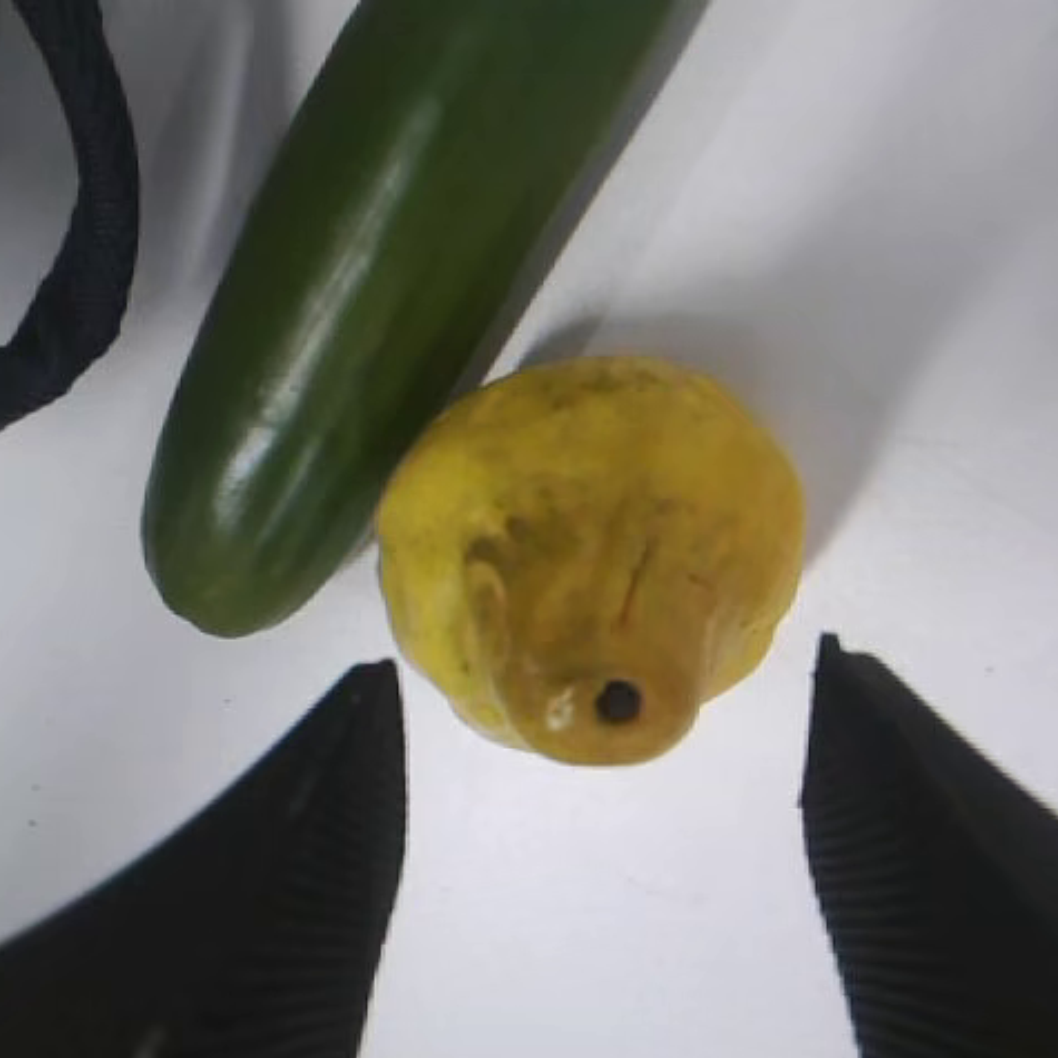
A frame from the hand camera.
[request] If the photo were rotated 180 degrees, which side of the cucumber would the pear be on, right or left?
A: right
B: left
[reply] B
[request] Swiping on a touchscreen showing this image from the pear straight over to the cucumber, would the swipe go right or left?
A: right
B: left
[reply] B
[request] Which is safer from a crop that removes the bottom part of the photo, the pear or the cucumber?
A: the cucumber
B: the pear
[reply] A
